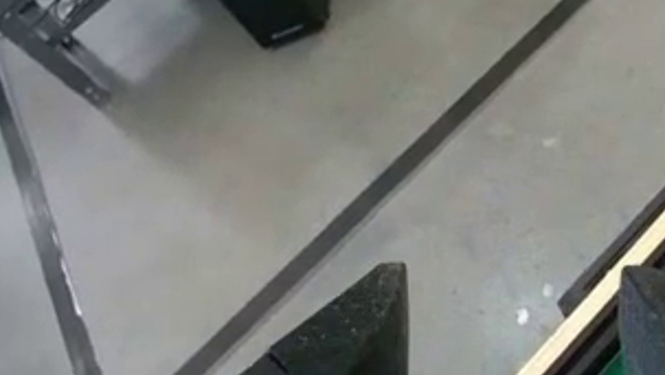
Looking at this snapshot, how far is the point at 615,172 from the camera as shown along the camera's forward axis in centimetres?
144.2

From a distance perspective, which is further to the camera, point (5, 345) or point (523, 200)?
point (5, 345)

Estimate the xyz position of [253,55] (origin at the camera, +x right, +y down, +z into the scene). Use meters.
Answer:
(-0.261, -0.454, 2.513)

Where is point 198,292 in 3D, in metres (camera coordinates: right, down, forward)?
(-0.346, 0.280, 1.987)

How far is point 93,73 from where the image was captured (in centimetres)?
305.9

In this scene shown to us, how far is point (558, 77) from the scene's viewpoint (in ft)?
5.535

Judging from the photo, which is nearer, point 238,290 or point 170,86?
point 238,290

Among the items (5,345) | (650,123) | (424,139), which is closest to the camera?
(650,123)

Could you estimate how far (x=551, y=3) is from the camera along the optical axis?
1.848 metres

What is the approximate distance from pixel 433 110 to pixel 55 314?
1.287m

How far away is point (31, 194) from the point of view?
9.085 feet

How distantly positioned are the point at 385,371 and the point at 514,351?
1.354m

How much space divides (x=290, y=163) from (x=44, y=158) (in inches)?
48.58

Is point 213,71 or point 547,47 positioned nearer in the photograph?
point 547,47

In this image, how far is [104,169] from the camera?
8.554ft

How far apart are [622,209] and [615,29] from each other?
1.740 feet

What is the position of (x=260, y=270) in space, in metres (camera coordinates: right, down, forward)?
(-0.178, 0.215, 1.900)

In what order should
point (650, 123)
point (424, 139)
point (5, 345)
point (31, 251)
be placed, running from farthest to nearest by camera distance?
point (31, 251)
point (5, 345)
point (424, 139)
point (650, 123)

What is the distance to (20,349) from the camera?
2270 mm

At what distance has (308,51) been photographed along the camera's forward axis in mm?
2352

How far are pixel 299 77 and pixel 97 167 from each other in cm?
83.4

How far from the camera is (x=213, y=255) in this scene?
2.037 meters

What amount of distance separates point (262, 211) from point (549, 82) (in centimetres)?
86.2
